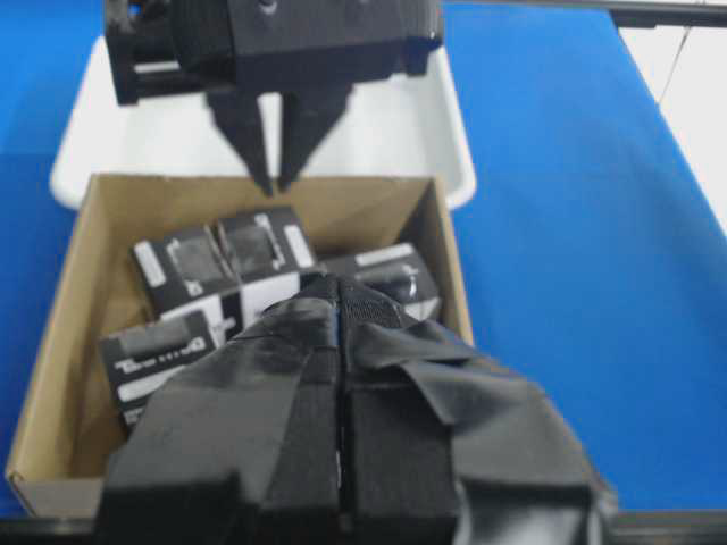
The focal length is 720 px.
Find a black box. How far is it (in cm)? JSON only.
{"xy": [142, 357], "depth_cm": 35.2}
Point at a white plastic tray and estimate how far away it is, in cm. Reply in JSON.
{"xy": [402, 127], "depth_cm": 55.7}
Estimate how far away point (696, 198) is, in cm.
52.2
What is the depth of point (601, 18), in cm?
68.7
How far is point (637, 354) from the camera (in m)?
0.425
